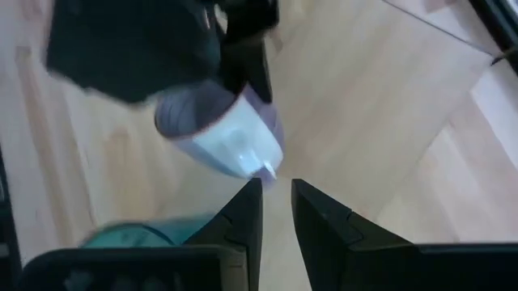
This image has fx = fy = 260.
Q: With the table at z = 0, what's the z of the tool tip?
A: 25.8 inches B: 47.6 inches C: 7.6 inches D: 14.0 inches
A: C: 7.6 inches
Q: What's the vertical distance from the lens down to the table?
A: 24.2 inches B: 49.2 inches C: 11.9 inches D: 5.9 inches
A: C: 11.9 inches
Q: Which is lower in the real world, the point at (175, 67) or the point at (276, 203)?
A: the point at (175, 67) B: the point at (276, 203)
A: B: the point at (276, 203)
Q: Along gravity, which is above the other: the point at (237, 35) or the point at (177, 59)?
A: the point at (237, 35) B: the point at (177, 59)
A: B: the point at (177, 59)
